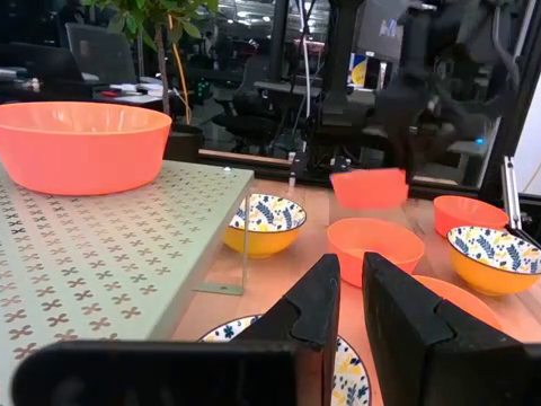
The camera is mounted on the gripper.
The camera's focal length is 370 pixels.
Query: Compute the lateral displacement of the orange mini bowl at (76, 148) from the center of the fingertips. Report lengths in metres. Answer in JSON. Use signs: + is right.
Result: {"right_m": -0.166}
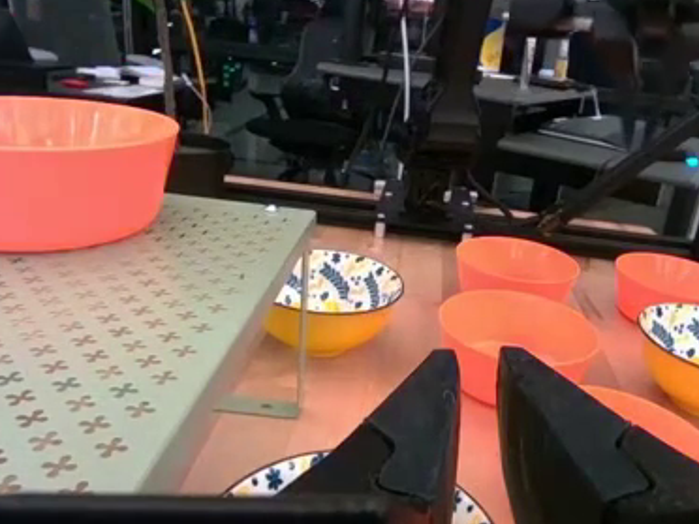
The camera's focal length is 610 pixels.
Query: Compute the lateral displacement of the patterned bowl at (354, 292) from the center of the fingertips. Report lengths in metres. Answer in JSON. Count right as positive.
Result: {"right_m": -0.067}
